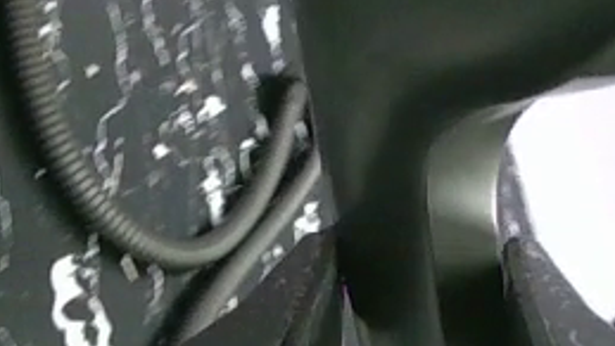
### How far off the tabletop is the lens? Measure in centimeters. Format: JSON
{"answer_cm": 27.0}

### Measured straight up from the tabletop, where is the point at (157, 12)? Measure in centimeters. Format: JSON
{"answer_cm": 0.0}

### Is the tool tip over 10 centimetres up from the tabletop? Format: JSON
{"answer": true}

